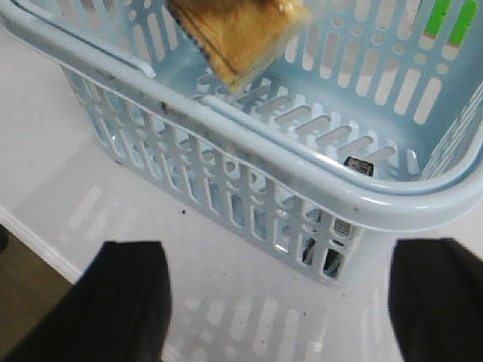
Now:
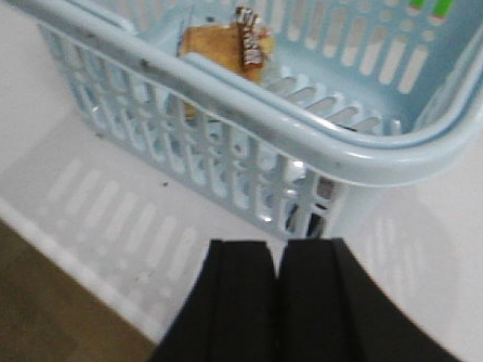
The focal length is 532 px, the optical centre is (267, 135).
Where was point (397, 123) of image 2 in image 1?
[413, 153]
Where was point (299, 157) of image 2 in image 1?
[316, 201]
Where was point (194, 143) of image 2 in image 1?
[212, 176]
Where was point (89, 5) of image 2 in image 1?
[111, 48]
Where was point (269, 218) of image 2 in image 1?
[286, 249]
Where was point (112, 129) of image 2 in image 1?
[130, 158]
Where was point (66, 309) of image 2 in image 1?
hidden
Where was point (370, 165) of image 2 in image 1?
[386, 210]
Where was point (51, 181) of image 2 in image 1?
[70, 210]
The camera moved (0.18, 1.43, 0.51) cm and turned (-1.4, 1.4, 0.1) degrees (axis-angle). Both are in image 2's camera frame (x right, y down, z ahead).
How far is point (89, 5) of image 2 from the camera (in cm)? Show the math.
In image 1: (111, 48)
Lens distortion: small
With the camera's turn undone = (111, 48) rotated by (1.4, -1.4, -0.1) degrees = (96, 34)
Shift in y = 34 - 5 = 29 px
Pixels from centre = 34 - 135 = -101 px
Depth = (focal length * move down - pixels from centre * move ahead) / shift = (532 * 1.43 - (-101) * 0.51) / 29 = (760.76 - (-51.51)) / 29 = 812.27 / 29 = 28.0 cm
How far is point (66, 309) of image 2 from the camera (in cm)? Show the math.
In image 1: hidden, so can't triangulate
Depth by eye ≈ 113.2 cm
